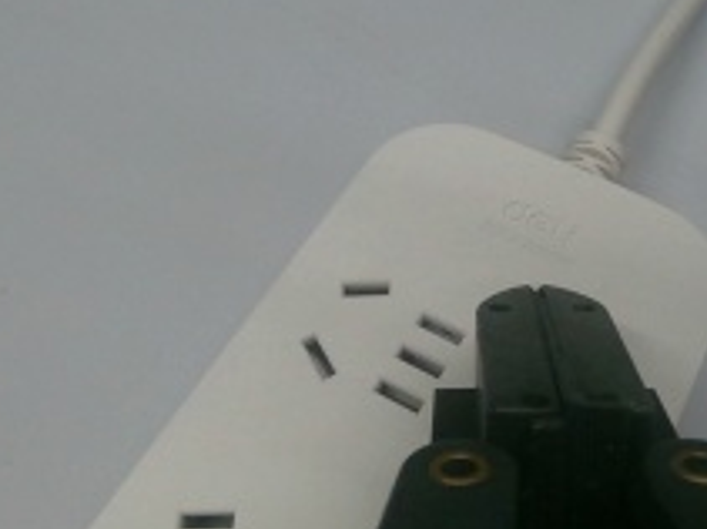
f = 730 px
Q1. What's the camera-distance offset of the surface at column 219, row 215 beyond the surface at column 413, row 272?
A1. roughly 4.5cm

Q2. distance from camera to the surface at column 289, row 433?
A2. roughly 11.4cm

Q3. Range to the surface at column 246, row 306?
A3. roughly 15.9cm

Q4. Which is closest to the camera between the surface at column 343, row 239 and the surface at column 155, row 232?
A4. the surface at column 343, row 239

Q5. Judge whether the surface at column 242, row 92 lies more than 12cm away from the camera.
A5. yes

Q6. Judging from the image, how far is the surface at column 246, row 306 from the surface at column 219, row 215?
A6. roughly 2.5cm

